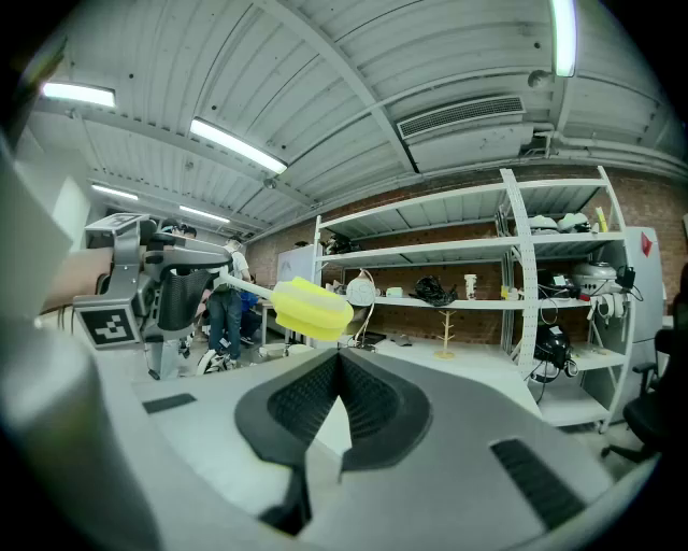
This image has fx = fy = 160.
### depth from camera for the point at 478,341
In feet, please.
4.2 feet

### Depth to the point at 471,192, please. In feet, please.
3.2 feet

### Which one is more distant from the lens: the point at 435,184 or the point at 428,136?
the point at 435,184

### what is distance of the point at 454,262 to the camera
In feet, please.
5.1 feet

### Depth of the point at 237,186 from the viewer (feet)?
9.0 feet

